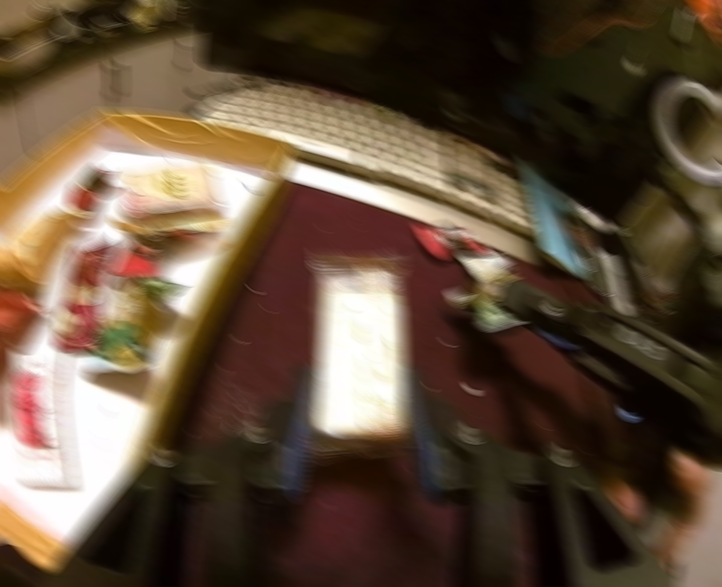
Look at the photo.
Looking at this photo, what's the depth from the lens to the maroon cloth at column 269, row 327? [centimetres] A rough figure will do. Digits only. 17
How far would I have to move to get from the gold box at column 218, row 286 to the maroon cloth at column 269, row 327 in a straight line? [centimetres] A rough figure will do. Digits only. 4
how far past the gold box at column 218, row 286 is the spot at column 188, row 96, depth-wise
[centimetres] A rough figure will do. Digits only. 95
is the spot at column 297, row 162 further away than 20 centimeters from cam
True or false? true
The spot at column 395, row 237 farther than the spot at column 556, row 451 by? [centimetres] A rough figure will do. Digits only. 20
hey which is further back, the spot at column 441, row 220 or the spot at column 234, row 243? spot at column 441, row 220
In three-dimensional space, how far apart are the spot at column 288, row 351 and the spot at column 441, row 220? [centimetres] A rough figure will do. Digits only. 21
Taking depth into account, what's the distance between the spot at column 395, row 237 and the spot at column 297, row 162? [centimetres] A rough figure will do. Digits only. 12
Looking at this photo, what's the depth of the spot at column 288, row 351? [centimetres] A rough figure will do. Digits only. 17
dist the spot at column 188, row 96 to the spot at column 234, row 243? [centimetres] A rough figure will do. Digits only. 149
